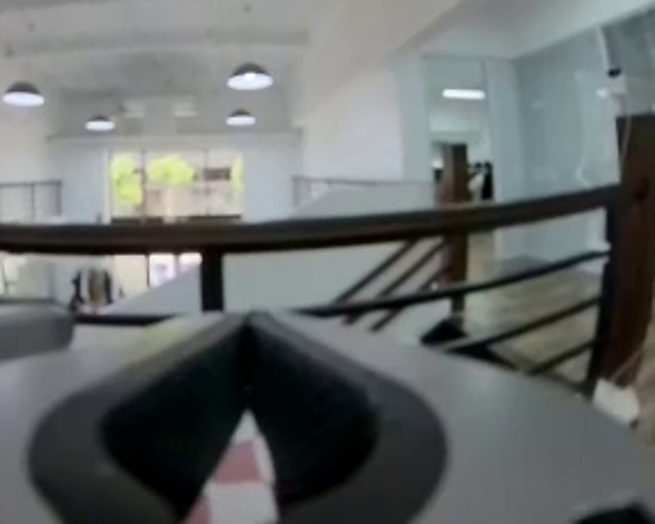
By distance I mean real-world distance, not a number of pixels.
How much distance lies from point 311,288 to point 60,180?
5281mm

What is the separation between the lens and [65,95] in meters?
4.470

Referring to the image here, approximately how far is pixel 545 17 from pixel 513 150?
1.521m

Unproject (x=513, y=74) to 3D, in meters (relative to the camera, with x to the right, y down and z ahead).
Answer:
(2.362, -2.057, 3.665)

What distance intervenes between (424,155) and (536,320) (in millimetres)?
2652

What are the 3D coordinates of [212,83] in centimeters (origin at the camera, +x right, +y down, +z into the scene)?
(-192.3, -301.4, 514.3)

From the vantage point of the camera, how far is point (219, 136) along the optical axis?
5.428m

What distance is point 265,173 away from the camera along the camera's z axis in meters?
5.790

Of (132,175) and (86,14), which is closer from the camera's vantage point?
(86,14)

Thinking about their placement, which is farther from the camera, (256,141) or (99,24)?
(256,141)

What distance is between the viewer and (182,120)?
16.936ft

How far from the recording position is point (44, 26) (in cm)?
320.6

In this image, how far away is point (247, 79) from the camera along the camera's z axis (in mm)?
3664

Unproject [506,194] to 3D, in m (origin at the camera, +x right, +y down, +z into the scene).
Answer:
(2.103, -0.680, 3.945)

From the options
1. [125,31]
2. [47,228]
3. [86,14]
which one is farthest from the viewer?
[125,31]

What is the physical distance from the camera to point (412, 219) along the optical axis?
880 millimetres

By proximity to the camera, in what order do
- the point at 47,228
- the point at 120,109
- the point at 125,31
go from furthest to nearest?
the point at 120,109
the point at 125,31
the point at 47,228

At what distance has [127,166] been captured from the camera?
5.047m

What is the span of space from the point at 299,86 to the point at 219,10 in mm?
2035

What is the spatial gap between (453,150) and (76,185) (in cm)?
585.2

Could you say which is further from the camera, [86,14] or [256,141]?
[256,141]

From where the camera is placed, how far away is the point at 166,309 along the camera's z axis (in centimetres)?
228.3

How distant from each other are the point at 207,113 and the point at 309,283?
169.75 inches
